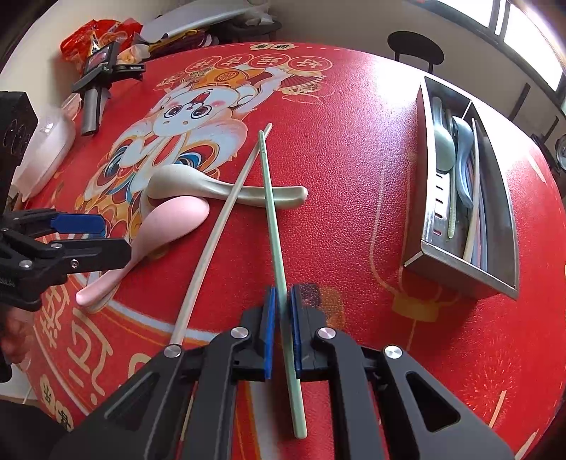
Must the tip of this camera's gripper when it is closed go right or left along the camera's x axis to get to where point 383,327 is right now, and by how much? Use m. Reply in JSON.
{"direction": "right", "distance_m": 0.063}

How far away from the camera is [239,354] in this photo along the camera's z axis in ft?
0.236

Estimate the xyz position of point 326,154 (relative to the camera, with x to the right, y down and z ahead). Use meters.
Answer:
(0.040, -0.071, 0.179)

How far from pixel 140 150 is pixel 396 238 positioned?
0.282 meters

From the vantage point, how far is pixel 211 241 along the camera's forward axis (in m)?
0.142

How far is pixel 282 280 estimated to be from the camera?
12.3cm

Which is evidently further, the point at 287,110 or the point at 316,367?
the point at 287,110

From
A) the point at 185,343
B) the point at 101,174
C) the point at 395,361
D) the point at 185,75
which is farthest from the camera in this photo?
the point at 185,75

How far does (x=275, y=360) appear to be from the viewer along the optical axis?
0.379 feet

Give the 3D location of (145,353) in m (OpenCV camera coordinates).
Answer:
(-0.098, 0.085, 0.118)

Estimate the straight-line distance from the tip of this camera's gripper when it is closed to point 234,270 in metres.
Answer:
0.037

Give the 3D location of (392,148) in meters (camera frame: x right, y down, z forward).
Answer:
(0.108, -0.084, 0.180)

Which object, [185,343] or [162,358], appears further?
[185,343]

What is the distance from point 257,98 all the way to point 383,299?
0.251m

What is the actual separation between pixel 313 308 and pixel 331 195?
92 mm

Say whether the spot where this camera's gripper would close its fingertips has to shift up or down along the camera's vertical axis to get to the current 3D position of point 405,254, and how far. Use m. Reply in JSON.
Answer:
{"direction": "up", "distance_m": 0.023}

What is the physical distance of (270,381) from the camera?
0.359 ft

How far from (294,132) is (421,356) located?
0.216 metres

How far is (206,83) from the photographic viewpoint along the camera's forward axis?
268 mm

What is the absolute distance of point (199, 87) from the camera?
0.264 metres

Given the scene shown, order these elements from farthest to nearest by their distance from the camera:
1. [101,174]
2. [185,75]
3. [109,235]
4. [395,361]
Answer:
[185,75] → [101,174] → [109,235] → [395,361]

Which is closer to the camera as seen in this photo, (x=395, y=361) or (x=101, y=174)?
(x=395, y=361)

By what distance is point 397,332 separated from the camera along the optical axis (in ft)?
0.378

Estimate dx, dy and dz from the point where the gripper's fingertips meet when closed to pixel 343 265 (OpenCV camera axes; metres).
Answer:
(0.039, -0.017, 0.008)

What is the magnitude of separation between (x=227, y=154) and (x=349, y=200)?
0.116 m

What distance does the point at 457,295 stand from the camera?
11.9cm

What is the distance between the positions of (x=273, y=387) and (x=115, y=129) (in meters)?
0.402
